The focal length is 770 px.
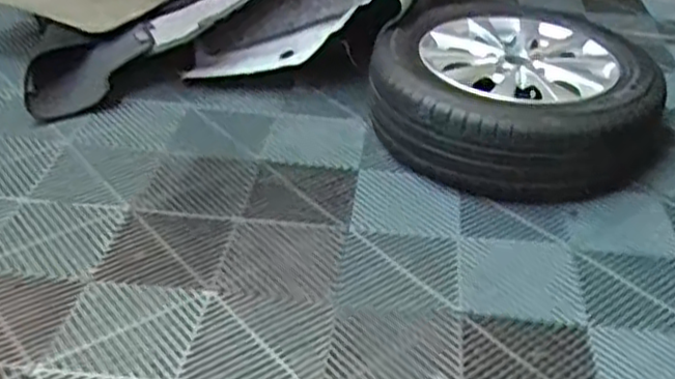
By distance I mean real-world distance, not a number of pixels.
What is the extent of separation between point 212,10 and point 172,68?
0.18m

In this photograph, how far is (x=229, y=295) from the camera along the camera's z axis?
3.986 feet

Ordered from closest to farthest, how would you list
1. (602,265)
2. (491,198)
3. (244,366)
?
(244,366) → (602,265) → (491,198)

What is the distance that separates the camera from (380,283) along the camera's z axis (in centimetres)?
124.3

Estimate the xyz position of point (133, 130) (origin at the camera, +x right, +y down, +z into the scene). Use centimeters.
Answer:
(-44.6, -12.8, 170.6)

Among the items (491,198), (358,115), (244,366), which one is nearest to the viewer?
(244,366)

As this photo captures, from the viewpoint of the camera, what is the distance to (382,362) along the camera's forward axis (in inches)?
43.28

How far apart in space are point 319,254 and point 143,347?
321mm

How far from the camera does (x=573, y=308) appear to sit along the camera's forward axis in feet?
3.92

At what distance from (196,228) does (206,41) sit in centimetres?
68.8

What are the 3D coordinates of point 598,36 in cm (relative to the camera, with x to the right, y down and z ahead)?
(55.6, -32.5, 162.3)

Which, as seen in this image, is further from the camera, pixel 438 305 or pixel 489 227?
pixel 489 227

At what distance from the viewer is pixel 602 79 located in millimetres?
1546

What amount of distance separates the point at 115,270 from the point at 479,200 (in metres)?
0.67

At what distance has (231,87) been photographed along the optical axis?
2010 millimetres

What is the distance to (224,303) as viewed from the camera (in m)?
1.21

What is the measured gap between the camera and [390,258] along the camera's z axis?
4.248 feet

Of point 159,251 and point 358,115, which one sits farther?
point 358,115

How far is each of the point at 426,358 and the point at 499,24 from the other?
0.87 metres

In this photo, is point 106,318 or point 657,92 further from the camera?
point 657,92

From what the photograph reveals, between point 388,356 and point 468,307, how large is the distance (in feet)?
0.53

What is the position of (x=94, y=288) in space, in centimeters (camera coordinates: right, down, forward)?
(-37.8, 15.5, 121.6)

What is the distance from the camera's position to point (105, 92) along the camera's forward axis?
6.231 ft
